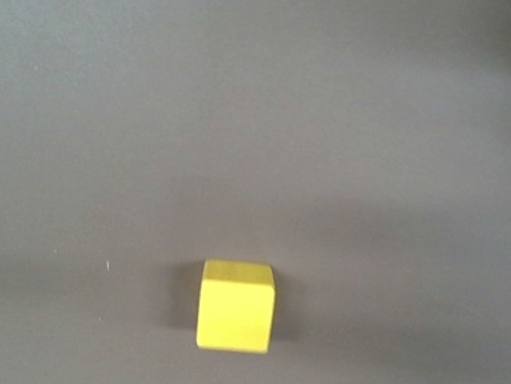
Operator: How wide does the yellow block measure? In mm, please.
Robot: approximately 49 mm
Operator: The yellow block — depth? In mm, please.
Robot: approximately 370 mm
